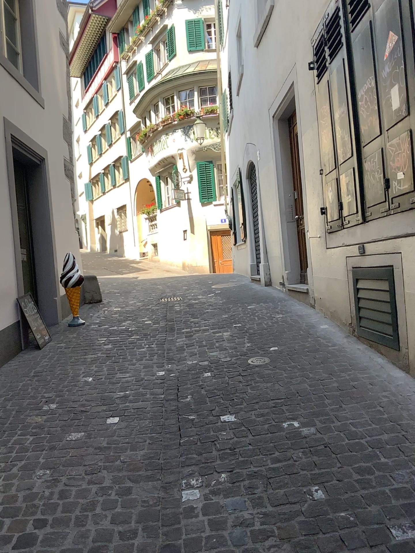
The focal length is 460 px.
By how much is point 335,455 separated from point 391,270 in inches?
61.4

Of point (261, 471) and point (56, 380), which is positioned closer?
point (261, 471)

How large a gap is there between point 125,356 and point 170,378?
0.82m

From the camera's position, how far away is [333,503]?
2.02 meters

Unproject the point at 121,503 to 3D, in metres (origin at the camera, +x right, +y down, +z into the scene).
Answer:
(-0.41, 1.07, 2.16)

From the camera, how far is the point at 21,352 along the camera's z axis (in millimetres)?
4672

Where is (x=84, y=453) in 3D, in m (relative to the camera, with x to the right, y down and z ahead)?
(-0.71, 1.02, 2.64)

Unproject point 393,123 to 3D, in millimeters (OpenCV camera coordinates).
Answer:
(1275, -1046, 3184)

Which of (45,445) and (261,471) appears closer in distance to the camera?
(261,471)

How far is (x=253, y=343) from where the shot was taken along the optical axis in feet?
14.8

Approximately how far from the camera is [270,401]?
10.2 ft

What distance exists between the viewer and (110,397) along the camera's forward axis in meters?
3.44

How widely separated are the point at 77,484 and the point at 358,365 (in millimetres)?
2252

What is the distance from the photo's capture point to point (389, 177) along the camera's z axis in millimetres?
3311

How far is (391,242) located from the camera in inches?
132

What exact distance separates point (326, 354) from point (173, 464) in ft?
6.34

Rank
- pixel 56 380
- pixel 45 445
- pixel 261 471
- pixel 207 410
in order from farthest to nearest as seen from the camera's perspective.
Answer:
pixel 56 380
pixel 207 410
pixel 45 445
pixel 261 471

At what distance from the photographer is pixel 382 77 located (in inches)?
127

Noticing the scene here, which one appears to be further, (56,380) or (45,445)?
(56,380)

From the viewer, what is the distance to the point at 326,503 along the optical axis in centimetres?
202

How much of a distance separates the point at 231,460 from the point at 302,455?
14.8 inches

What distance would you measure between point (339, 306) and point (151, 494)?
306 cm

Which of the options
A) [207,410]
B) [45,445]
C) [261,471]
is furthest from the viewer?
[207,410]
